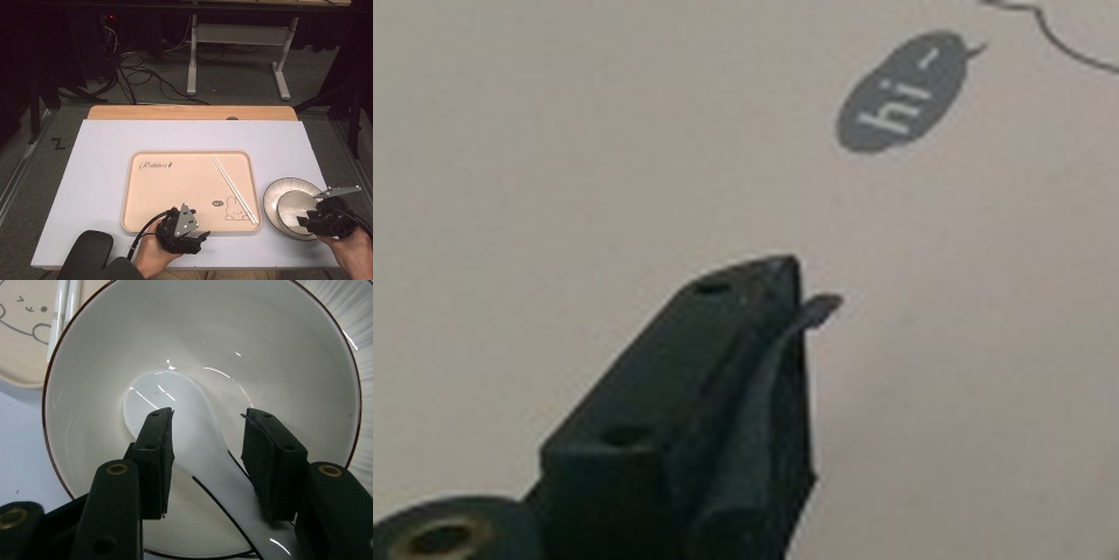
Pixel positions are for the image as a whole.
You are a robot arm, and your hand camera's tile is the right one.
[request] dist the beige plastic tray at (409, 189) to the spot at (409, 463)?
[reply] around 6.7 cm
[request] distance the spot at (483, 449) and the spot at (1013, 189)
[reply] around 11.4 cm
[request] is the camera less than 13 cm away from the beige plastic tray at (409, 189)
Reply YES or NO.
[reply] NO
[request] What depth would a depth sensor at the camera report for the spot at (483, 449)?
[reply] around 21.2 cm
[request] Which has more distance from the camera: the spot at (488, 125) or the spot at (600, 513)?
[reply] the spot at (488, 125)
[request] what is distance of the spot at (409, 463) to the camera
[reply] around 21.5 cm
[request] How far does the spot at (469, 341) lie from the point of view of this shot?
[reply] around 22.7 cm
